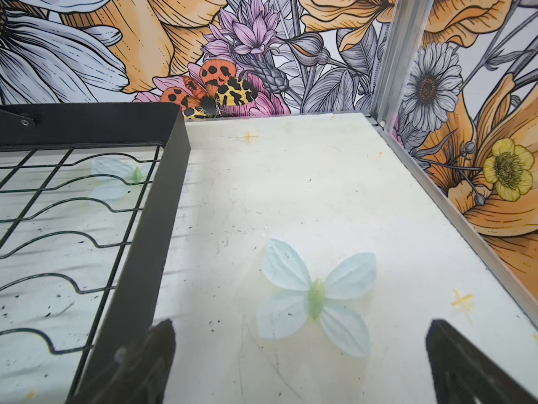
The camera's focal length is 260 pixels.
**Relative to the hand, does the dish rack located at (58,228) fall on the left or right?
(A) left
(B) right**
(A) left

**By how much should the gripper move forward to bring its tips level with the dish rack?
(A) 37.2 centimetres
(B) 13.1 centimetres
(C) 22.1 centimetres**
(B) 13.1 centimetres

